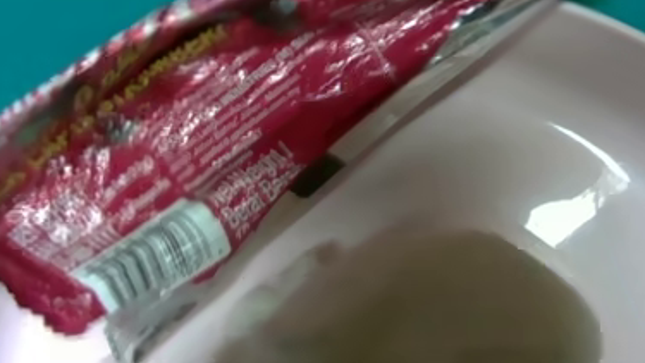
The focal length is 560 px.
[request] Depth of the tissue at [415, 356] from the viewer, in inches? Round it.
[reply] It's roughly 4 inches from the lens.
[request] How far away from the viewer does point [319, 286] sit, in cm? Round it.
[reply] Approximately 11 centimetres.
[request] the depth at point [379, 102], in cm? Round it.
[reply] Somewhere near 9 centimetres.
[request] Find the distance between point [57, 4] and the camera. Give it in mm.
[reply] I'd estimate 141 millimetres.
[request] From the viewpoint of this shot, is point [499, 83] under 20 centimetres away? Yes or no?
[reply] Yes.
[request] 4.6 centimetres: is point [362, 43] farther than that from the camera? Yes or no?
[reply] Yes.
